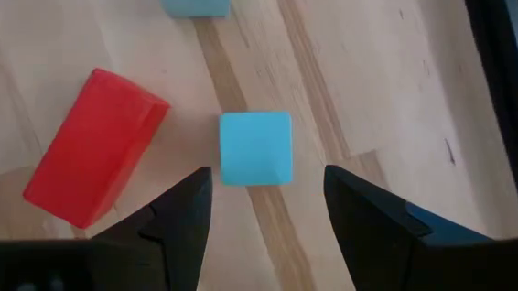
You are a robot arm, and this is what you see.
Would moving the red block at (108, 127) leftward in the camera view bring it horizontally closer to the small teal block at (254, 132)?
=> No.
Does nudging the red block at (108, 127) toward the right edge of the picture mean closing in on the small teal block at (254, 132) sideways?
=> Yes.
